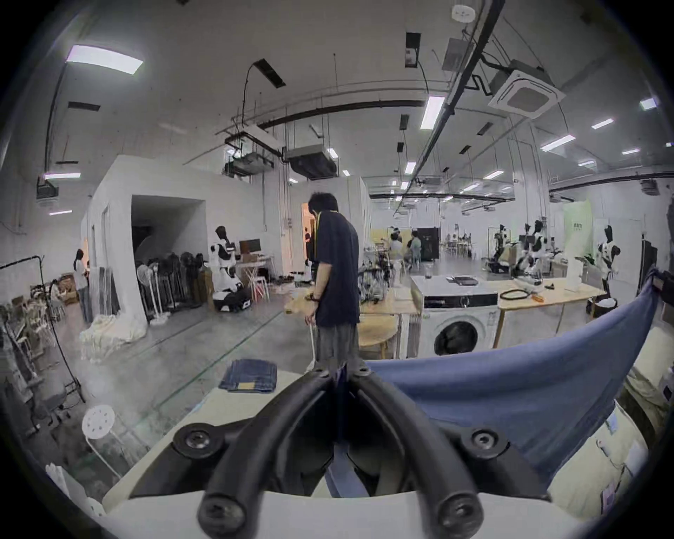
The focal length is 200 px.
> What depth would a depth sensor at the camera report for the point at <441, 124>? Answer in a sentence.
The distance between the lens and the point at <441, 124> is 3.09 metres.
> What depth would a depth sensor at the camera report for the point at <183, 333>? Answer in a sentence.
The distance between the lens and the point at <183, 333> is 2.37 metres.
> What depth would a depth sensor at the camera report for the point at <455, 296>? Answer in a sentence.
The distance between the lens and the point at <455, 296> is 1.16 metres.
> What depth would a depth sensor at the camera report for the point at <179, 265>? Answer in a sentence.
The distance between the lens and the point at <179, 265> is 3.63 metres.
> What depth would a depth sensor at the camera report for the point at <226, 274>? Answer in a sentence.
The distance between the lens and the point at <226, 274> is 3.25 metres.
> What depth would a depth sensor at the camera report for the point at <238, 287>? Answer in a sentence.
The distance between the lens and the point at <238, 287> is 3.36 metres.
